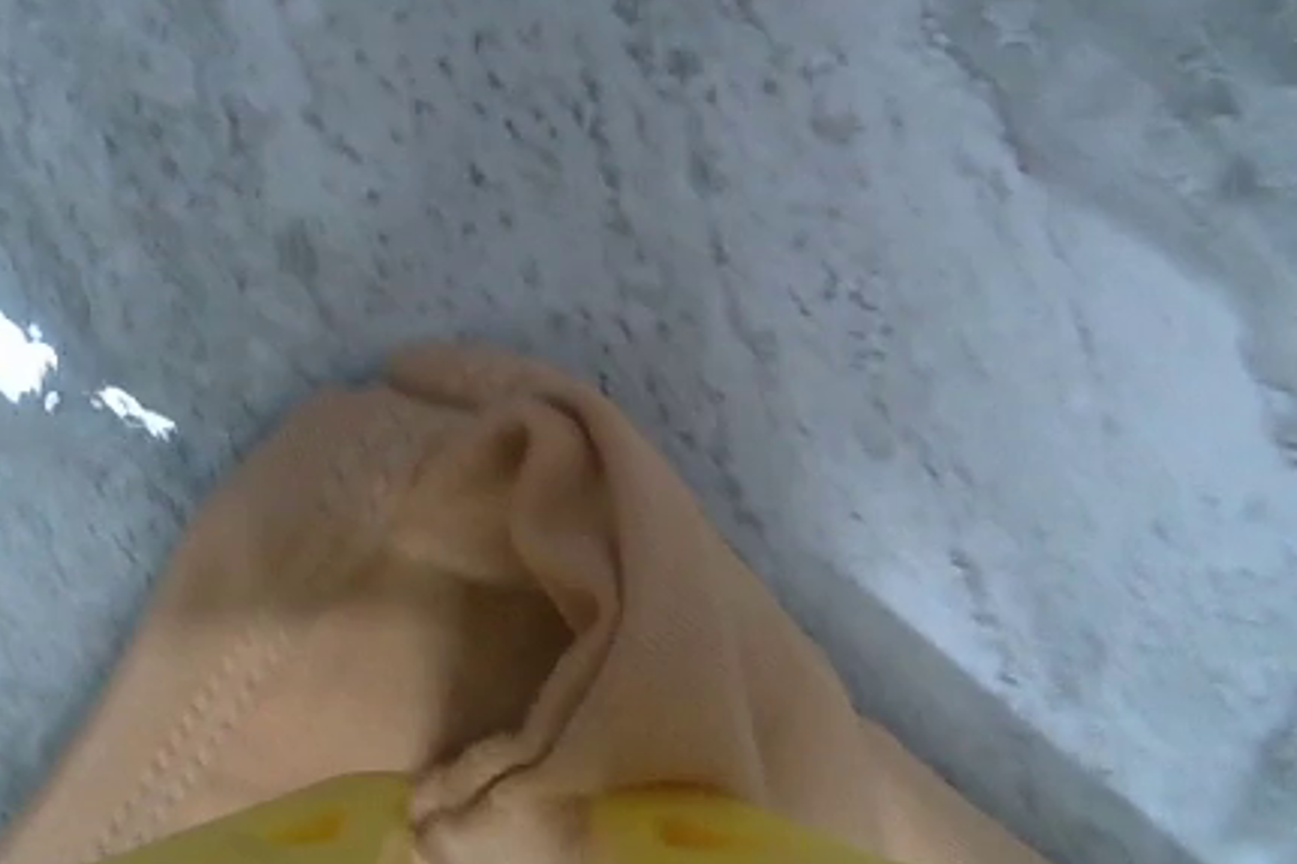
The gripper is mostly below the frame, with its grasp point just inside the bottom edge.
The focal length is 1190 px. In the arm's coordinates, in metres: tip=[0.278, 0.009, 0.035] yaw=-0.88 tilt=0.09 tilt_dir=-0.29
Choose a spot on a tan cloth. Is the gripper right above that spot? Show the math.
Tan cloth: pixel (458, 585)
Spot straight below the gripper: (489, 780)
Error right in the image ≈ -0.002 m
Error up in the image ≈ 0.015 m
Image right, in the arm's axes = (cos(yaw), sin(yaw)) = (cos(-0.88), sin(-0.88)) = (0.637, -0.771)
Image up, in the arm's axes = (-sin(yaw), cos(yaw)) = (0.771, 0.637)
Move = error right * image right + error up * image up = -0.002 * (0.637, -0.771) + 0.015 * (0.771, 0.637) = (0.010, 0.011) m
New position = tip + move = (0.278, 0.009) + (0.010, 0.011) = (0.288, 0.020) m
Length of the move = sqrt(0.010^2 + 0.011^2) = 0.015 m
Lined up (within 0.02 m)? 0.015 < 0.02, so yes
